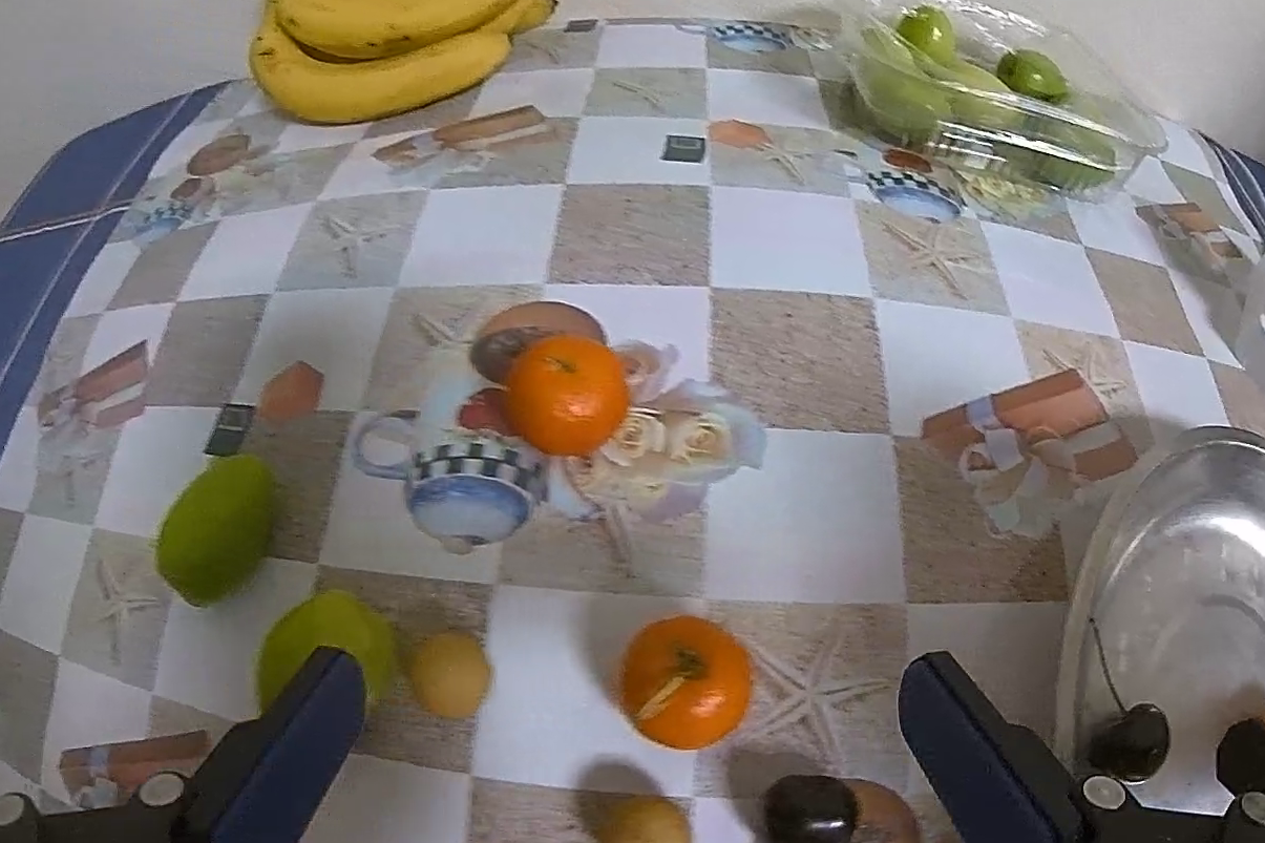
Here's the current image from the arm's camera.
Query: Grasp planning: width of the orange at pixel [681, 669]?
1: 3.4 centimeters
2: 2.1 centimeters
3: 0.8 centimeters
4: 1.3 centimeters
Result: 1
